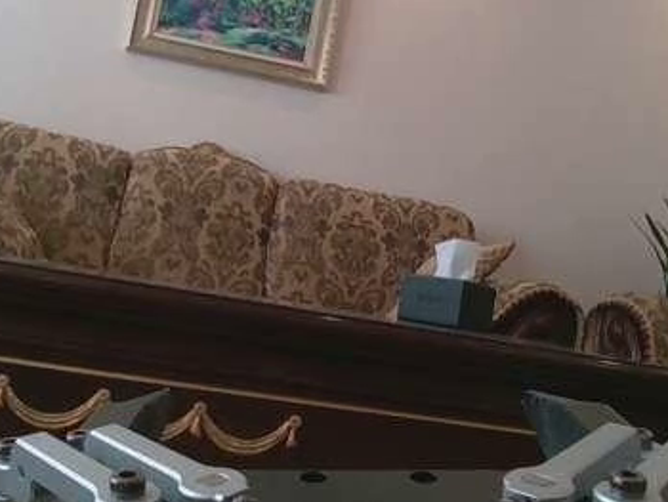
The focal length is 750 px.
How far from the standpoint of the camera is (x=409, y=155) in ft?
9.736

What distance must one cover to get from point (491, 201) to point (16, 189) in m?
1.781

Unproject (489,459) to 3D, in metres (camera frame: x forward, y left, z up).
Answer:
(0.882, -0.181, -0.243)

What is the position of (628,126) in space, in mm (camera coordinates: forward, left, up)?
(3154, -1240, 526)

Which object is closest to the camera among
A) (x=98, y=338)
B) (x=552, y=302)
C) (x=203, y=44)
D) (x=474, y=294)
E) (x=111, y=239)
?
(x=98, y=338)

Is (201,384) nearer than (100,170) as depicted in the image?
Yes

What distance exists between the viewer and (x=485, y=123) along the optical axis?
9.952ft

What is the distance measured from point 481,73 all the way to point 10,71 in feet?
6.003

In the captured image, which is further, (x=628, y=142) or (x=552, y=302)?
(x=628, y=142)

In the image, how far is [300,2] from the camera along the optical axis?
2912 mm

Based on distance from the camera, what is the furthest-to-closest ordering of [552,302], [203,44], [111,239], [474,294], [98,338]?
[203,44] > [111,239] > [552,302] > [474,294] > [98,338]

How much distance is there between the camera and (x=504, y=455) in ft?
2.905

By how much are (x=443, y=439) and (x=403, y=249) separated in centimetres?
176.2

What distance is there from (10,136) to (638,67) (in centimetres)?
251.5

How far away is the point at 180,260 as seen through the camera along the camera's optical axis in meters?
2.470

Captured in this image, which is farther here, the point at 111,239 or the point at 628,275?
the point at 628,275

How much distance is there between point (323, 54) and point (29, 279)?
7.584ft

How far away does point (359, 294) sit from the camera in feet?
8.364

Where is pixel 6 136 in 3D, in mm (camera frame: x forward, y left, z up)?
(2438, 1090, 383)

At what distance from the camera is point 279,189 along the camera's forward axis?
2.648 meters

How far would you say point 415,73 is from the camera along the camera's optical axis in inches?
117.76

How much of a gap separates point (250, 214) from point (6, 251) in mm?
871

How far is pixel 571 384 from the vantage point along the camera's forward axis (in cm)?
89.0
